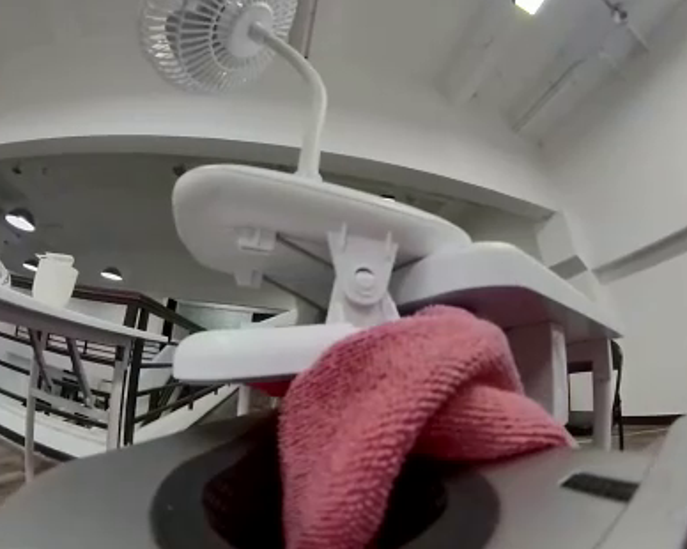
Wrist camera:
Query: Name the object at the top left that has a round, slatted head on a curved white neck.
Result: A small white fan
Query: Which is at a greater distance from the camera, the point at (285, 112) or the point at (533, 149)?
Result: the point at (533, 149)
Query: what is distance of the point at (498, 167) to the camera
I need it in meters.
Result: about 2.23m
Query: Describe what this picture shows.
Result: A pinkish-red textured cloth lies in front of a white clip-on fan with a curved neck, inside a large white room with tables, a dark railing and ceiling lights.
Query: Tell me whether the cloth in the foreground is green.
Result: No, the cloth is pinkish red.
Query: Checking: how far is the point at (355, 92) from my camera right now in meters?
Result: about 2.05m
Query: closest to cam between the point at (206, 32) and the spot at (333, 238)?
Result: the spot at (333, 238)
